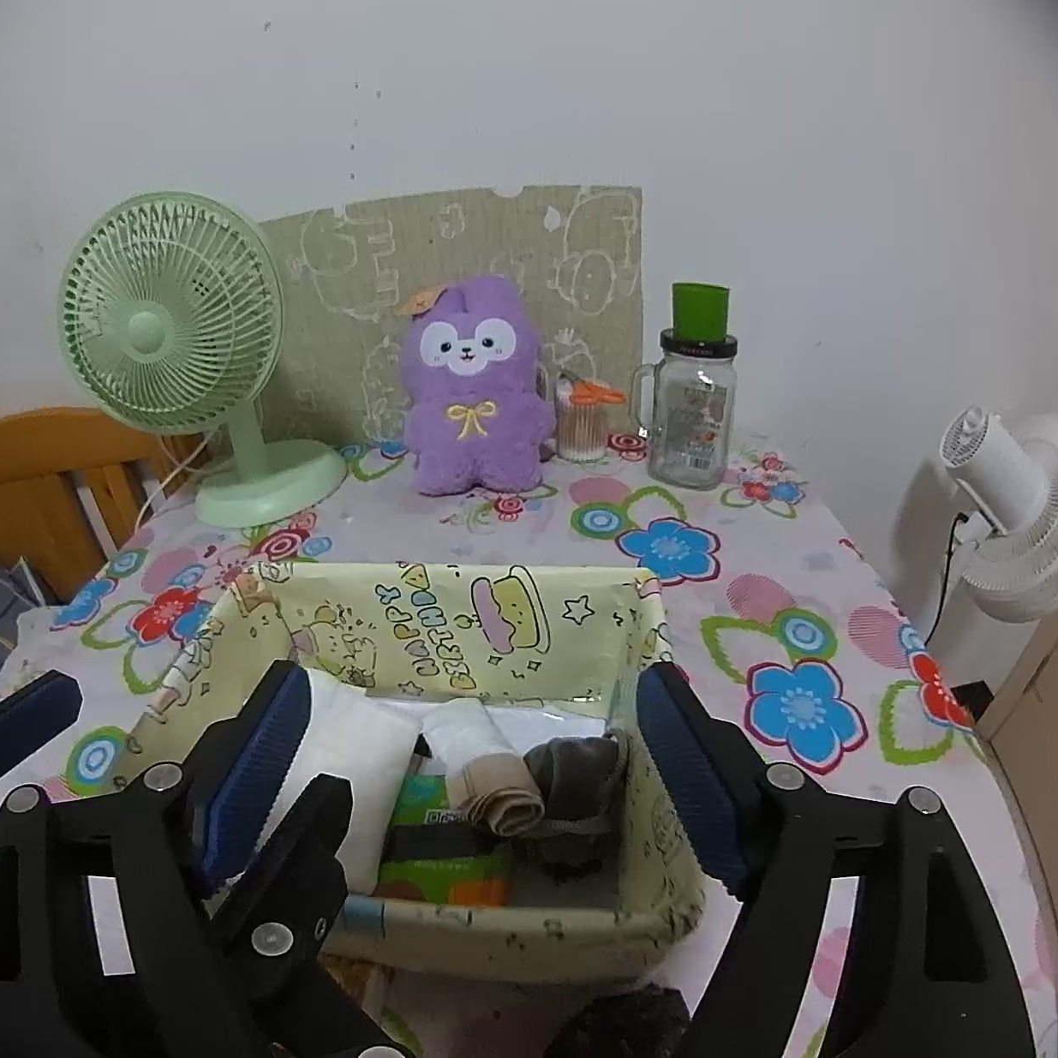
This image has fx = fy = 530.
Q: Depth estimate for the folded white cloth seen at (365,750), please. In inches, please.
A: It's 8.2 in away.
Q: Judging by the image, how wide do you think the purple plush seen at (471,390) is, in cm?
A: About 13.1 cm across.
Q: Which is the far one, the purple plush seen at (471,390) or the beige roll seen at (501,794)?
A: It's the purple plush.
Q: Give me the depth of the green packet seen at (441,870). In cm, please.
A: 17.0 cm or so.
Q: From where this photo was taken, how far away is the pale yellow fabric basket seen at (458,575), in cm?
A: About 22.8 cm from the camera.
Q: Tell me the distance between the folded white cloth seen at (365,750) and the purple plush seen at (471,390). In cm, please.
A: It's about 33.4 cm.
